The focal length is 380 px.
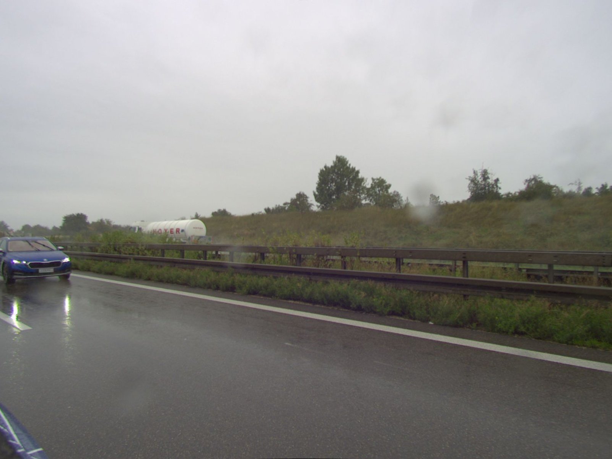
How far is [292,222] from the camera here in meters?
50.4

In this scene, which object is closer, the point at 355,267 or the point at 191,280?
the point at 355,267

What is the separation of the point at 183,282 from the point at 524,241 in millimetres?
25417

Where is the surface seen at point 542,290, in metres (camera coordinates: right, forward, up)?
(3.53, 5.69, -0.88)

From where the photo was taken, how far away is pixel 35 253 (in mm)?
13070

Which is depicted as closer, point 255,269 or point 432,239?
point 255,269

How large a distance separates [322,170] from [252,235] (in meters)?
21.9

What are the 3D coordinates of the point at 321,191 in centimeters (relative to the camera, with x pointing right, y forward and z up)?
(269, 6486, 623)

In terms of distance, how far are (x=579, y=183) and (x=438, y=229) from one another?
2996 centimetres

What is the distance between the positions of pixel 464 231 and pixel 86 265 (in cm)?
2794

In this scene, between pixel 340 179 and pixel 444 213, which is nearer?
pixel 444 213

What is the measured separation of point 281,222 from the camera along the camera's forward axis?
52.2m

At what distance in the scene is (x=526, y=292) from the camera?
5.78m

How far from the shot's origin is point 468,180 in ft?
210

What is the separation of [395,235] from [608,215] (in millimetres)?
15988

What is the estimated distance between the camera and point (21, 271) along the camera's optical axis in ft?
40.0

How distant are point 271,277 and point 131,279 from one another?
22.6ft

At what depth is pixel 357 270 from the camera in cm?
815

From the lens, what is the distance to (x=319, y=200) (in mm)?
64353

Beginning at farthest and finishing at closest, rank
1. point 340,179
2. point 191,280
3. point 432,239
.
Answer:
1. point 340,179
2. point 432,239
3. point 191,280

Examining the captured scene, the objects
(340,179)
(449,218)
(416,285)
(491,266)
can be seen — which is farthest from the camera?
(340,179)

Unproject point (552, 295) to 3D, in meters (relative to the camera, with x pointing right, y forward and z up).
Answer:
(3.61, 5.58, -0.94)

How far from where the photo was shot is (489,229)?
31.5 meters
